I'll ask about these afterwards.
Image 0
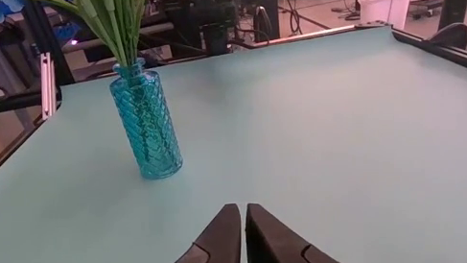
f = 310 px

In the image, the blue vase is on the left.
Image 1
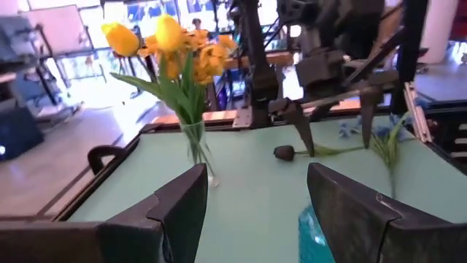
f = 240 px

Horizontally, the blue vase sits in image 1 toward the right.
